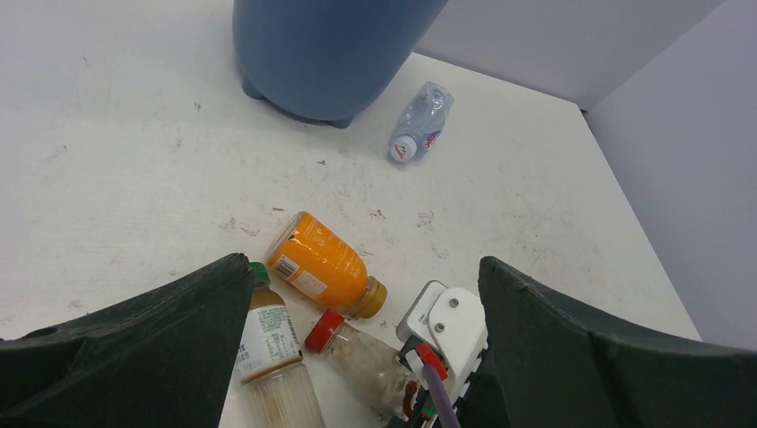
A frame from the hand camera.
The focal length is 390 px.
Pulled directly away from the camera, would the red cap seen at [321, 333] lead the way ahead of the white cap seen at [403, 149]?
no
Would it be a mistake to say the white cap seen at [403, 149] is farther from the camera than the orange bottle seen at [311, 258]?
no
